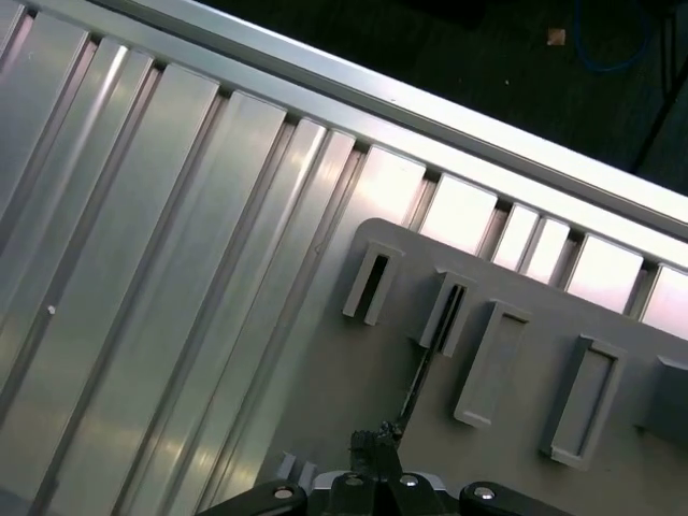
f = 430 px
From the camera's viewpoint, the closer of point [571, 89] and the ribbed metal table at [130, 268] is the ribbed metal table at [130, 268].
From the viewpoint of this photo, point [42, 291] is 22.0cm away.
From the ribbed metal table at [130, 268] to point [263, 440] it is 11.1cm.
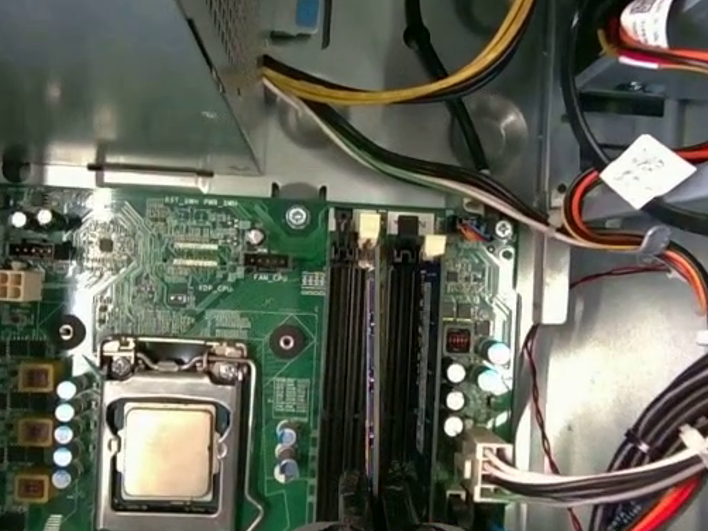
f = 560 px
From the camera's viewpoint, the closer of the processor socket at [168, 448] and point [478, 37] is the processor socket at [168, 448].
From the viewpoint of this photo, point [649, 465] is 14.9cm away.
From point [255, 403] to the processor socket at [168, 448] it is 3.2cm.
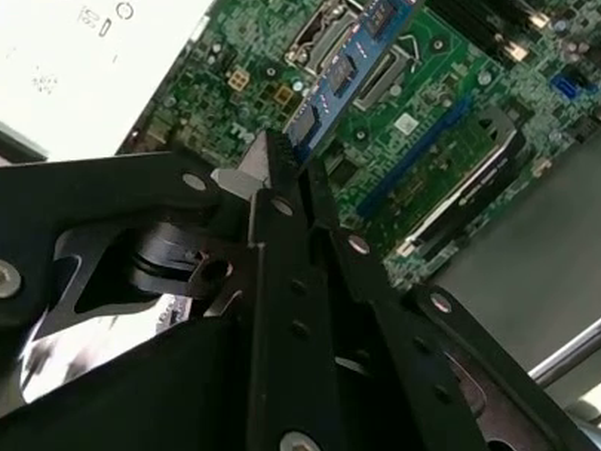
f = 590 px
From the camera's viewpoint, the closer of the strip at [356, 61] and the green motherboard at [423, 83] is the strip.
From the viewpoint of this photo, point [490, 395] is 11.0cm away.
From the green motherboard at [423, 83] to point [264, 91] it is 10.3cm.
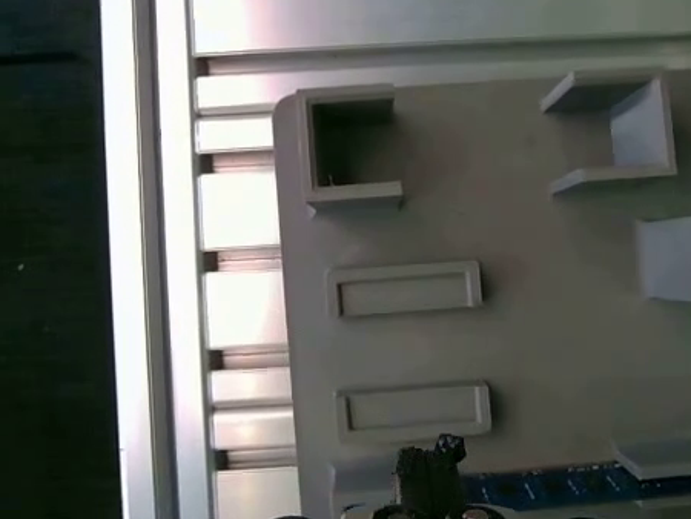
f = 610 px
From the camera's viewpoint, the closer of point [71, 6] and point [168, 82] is point [168, 82].
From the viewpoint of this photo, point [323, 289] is 24.0cm away.
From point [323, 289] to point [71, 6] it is 108.9cm.
